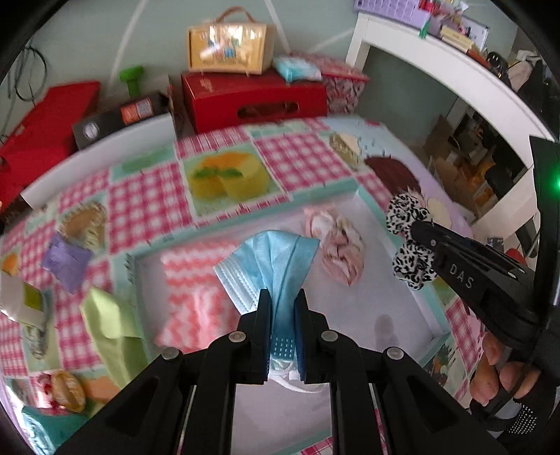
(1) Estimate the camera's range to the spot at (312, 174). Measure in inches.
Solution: The depth is 12.1 in.
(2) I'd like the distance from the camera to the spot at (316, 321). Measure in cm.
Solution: Looks like 9.1 cm.
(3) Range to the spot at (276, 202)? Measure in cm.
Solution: That's 27.2 cm.
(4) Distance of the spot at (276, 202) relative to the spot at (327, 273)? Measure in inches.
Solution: Approximately 4.3 in.
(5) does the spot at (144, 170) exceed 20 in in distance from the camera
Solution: No
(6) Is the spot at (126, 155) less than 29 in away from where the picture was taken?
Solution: Yes
